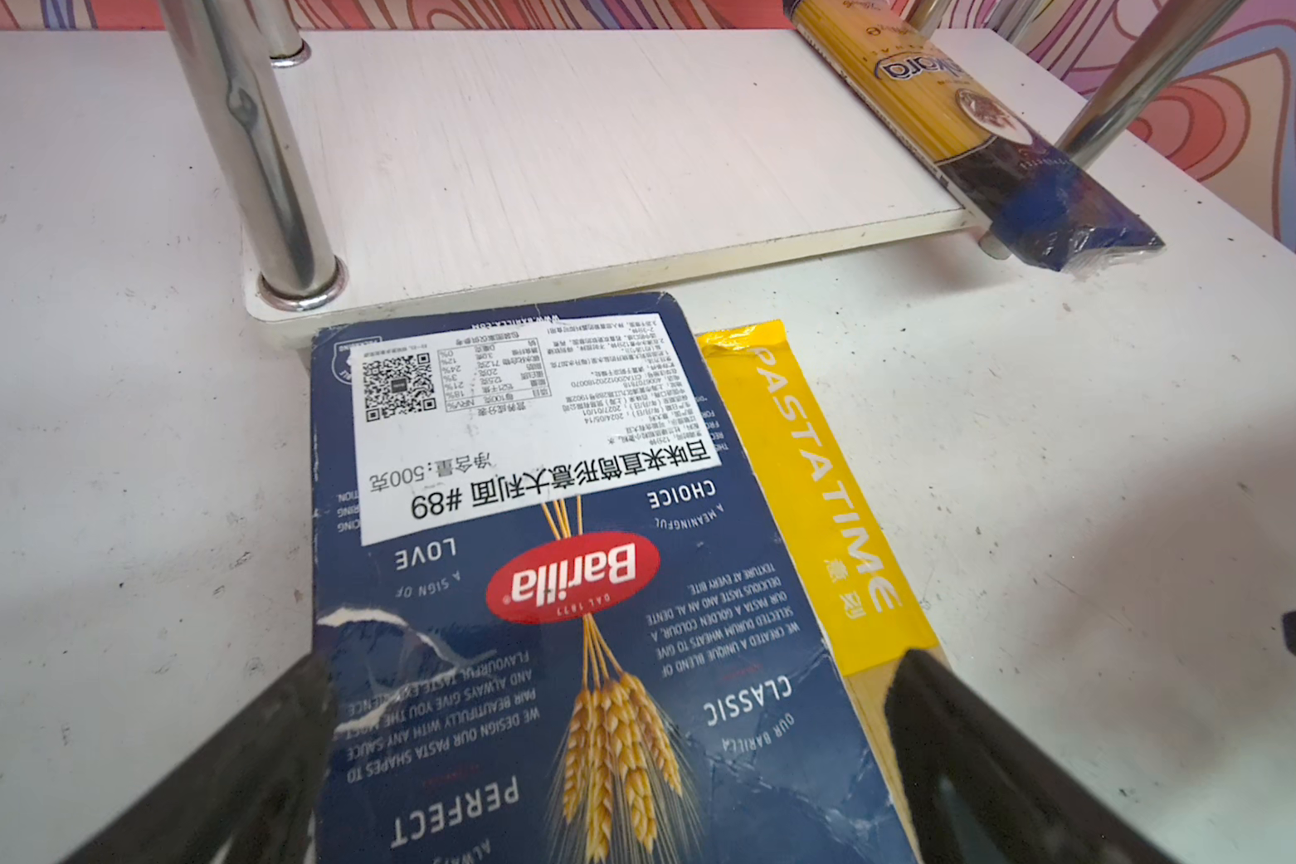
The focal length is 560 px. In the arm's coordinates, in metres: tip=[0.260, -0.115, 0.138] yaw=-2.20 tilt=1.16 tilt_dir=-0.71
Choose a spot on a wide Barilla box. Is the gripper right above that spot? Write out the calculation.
Wide Barilla box: pixel (596, 711)
Where the gripper would land: (565, 740)
Offset right in the image ~ 0.008 m
Offset up in the image ~ 0.006 m
Image right, in the arm's axes = (cos(yaw), sin(yaw)) = (cos(-2.20), sin(-2.20)) = (-0.589, -0.808)
Image up, in the arm's axes = (-sin(yaw), cos(yaw)) = (0.808, -0.589)
Move = offset right * image right + offset up * image up = 0.008 * (-0.589, -0.808) + 0.006 * (0.808, -0.589) = (0.000, -0.010) m
Goal = tip + move = (0.260, -0.115) + (0.000, -0.010) = (0.260, -0.125) m
Length of the move = sqrt(0.000**2 + (-0.010)**2) = 0.010 m
Lined up (within 0.02 m)? 0.010 < 0.02, so yes
